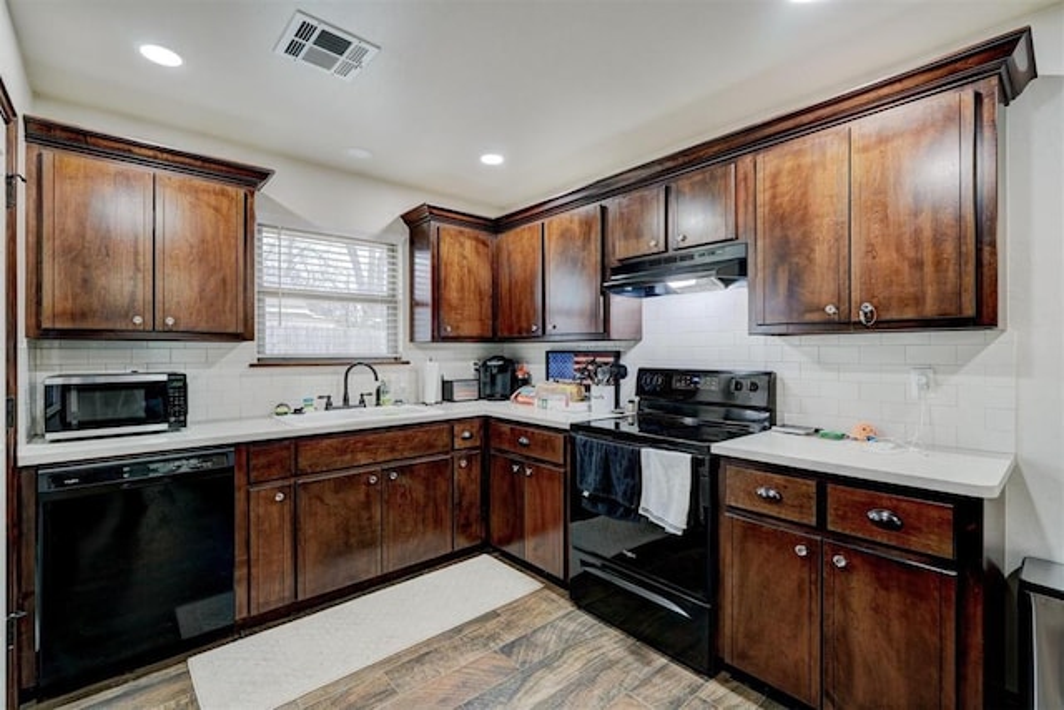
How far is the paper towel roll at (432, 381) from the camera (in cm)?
372.3
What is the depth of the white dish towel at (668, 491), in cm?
225.2
